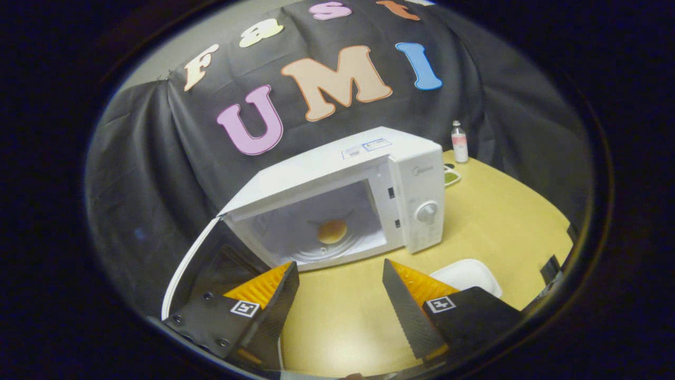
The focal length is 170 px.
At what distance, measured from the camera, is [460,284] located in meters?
0.202

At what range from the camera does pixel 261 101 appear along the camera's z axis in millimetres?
511

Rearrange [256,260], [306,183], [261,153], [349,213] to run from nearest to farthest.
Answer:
[306,183], [256,260], [349,213], [261,153]

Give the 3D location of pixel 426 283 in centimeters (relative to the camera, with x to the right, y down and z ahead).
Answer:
(6.4, 7.2, 9.1)

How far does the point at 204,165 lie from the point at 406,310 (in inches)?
36.10

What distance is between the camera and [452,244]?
296mm

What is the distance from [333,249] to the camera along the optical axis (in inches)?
14.67

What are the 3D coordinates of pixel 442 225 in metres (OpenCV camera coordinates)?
(0.205, 0.069, 0.276)

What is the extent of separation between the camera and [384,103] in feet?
1.754

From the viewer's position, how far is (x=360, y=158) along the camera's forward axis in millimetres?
260

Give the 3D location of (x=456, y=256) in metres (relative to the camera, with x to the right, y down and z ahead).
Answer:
(0.252, 0.150, 0.264)

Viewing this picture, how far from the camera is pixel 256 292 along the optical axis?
0.276 ft

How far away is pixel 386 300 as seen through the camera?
25.4cm

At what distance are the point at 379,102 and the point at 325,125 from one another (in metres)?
0.235

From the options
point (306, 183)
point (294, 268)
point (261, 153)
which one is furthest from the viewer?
point (261, 153)

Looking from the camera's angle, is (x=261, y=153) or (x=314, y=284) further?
(x=261, y=153)

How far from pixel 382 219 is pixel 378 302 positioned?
0.630 ft

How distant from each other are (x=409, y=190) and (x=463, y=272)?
0.737 feet

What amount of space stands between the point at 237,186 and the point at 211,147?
25.1 centimetres

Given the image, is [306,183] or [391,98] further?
[391,98]

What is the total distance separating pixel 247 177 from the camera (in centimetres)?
67.6

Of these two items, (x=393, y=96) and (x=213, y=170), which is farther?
(x=213, y=170)

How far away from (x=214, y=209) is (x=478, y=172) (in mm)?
1256
